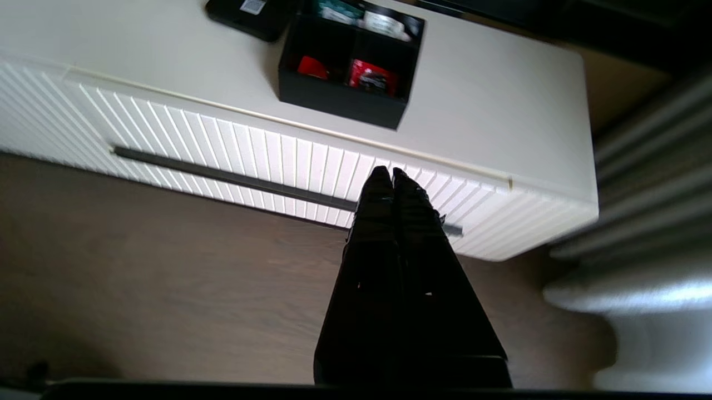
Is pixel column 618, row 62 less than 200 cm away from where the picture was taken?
Yep.

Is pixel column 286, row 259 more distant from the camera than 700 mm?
Yep.

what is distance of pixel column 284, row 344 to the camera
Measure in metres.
0.759

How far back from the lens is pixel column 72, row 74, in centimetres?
45.3

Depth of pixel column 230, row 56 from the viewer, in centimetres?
49.2

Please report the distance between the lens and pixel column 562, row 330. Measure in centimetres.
87.2

